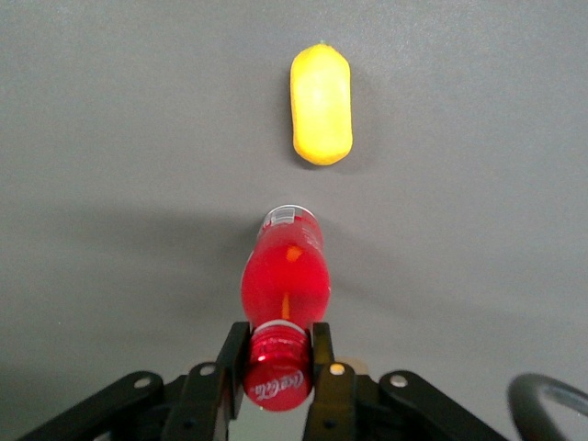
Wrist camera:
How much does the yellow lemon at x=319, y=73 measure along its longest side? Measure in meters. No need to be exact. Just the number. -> 0.08
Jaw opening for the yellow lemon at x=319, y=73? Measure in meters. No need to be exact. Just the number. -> 0.04
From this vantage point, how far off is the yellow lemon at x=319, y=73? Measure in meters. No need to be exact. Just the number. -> 0.23
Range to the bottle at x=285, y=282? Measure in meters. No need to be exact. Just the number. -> 0.17
